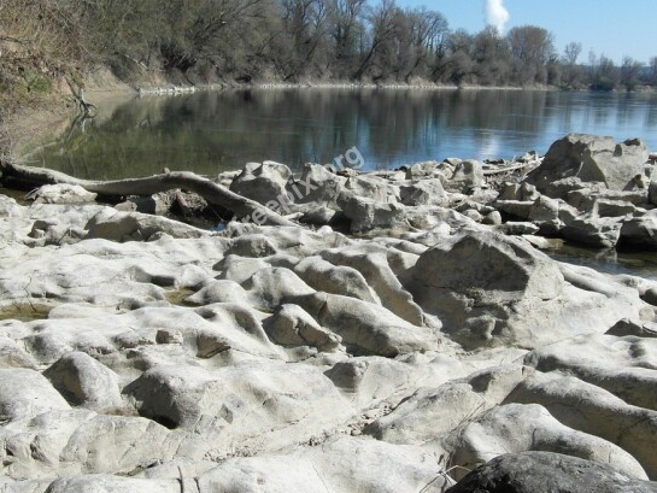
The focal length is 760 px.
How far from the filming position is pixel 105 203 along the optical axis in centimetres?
1159

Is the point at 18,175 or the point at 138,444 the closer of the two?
the point at 138,444

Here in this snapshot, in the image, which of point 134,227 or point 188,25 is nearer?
point 134,227

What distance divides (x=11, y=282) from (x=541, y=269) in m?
4.17

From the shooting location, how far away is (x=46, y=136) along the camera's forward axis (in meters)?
19.2

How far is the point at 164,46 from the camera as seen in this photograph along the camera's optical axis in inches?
1870

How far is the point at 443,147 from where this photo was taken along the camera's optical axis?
23.3 meters

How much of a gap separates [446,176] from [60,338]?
1175 cm

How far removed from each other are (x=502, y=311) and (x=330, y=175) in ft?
21.8

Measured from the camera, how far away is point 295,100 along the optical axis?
44670 millimetres

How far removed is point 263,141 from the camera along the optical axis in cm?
2159

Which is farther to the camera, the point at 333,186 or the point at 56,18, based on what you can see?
the point at 56,18

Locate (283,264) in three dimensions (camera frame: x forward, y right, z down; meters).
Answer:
(6.75, -0.40, 0.16)

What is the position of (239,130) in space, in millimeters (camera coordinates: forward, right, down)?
(24360, -2869, -3726)

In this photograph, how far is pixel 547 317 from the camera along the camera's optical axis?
5772mm

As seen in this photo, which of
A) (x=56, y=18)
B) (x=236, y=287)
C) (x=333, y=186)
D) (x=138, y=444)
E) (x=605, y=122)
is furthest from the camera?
(x=605, y=122)

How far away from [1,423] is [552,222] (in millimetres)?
9049

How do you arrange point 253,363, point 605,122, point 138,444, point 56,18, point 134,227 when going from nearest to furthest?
1. point 138,444
2. point 253,363
3. point 134,227
4. point 56,18
5. point 605,122

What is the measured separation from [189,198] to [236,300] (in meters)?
5.81

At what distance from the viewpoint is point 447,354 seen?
5330 mm

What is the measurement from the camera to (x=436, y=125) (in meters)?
31.6

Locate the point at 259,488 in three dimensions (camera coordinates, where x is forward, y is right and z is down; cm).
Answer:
(305, -28, 97)

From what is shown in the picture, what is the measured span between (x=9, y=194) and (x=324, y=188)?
4903 mm
